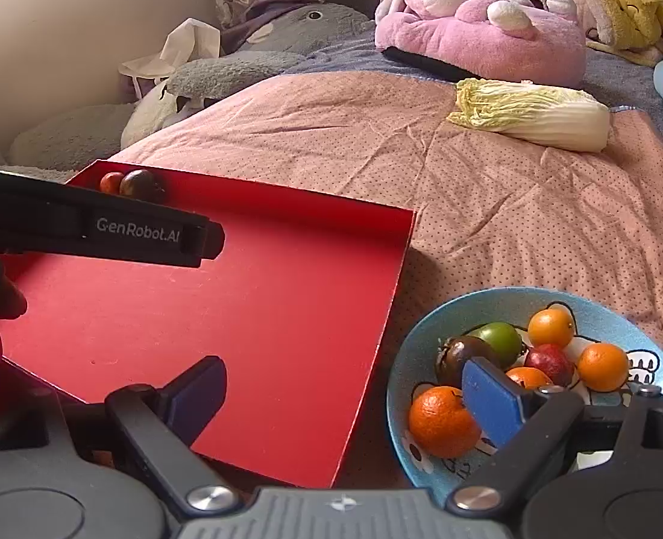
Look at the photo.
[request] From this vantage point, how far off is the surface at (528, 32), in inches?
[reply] Approximately 21.2 in
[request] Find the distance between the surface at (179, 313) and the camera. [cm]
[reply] Approximately 31.0 cm
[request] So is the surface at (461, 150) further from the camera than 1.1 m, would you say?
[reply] No
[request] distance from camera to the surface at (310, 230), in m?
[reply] Approximately 0.380 m
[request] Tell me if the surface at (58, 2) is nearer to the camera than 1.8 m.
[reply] Yes
